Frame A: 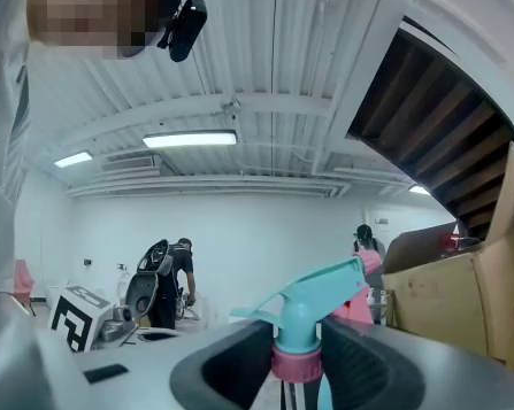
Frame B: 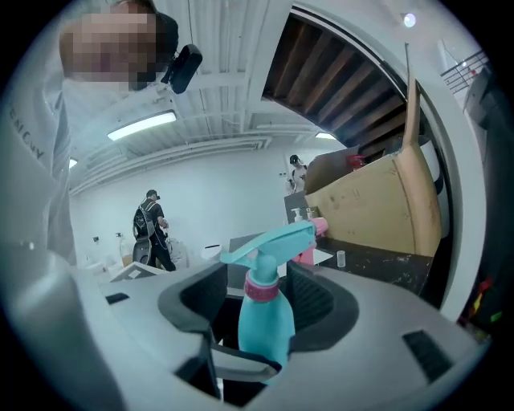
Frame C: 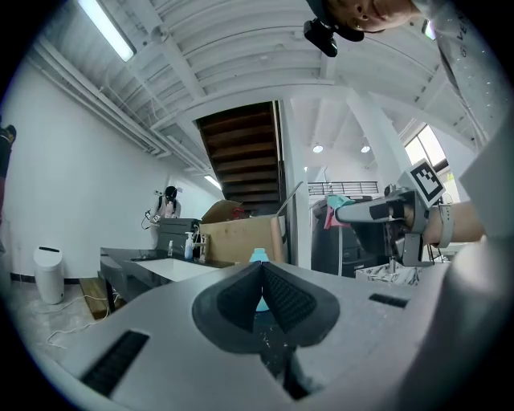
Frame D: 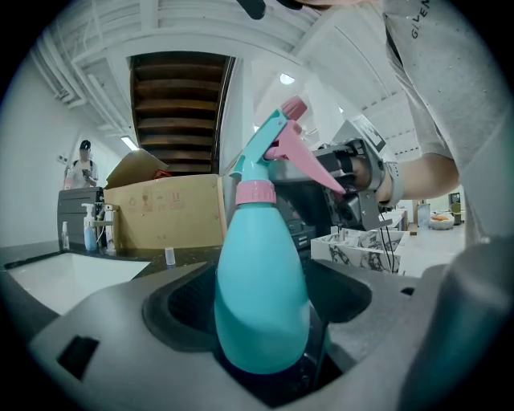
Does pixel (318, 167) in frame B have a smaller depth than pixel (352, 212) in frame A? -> Yes
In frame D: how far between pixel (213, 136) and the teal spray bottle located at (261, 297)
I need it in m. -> Approx. 2.09 meters
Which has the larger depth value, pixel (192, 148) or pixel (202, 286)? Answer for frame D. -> Pixel (192, 148)
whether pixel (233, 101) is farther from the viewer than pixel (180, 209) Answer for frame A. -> No
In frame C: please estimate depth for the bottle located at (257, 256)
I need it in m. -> Approx. 0.27 meters
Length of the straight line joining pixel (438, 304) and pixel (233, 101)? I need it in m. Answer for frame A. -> Approx. 1.92 meters
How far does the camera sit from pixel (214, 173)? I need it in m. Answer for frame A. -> Approx. 3.30 meters
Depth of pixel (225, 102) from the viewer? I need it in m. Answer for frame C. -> Approx. 1.29 meters
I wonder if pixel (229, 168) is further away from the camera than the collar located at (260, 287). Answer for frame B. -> Yes
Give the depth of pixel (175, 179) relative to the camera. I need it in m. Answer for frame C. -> Approx. 2.61 meters
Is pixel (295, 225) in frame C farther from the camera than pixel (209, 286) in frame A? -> No
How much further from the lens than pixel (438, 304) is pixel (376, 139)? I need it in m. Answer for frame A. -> Approx. 1.48 meters
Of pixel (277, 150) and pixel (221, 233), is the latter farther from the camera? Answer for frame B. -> No
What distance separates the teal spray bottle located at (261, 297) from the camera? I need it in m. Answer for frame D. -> Approx. 0.06 meters
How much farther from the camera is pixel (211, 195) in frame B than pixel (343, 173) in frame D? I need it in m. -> 2.35 meters
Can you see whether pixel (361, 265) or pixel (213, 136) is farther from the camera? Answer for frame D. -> Pixel (213, 136)
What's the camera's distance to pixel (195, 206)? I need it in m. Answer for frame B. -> Approx. 2.38 meters
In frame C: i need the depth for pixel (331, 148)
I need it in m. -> Approx. 2.61 meters
